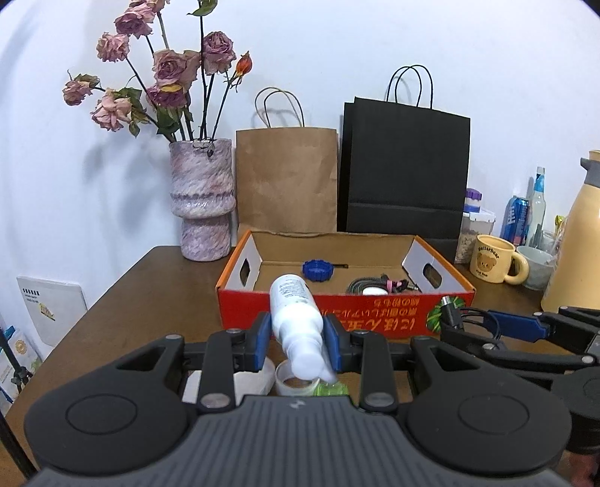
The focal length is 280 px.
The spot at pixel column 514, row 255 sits 17.8 inches from the camera.
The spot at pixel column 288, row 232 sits 22.1 inches from the camera.
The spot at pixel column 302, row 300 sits 5.8 inches from the camera.
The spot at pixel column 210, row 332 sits 13.5 inches from the camera.
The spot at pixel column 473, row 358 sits 2.9 inches from the camera.
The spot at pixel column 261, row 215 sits 22.3 inches from the camera.
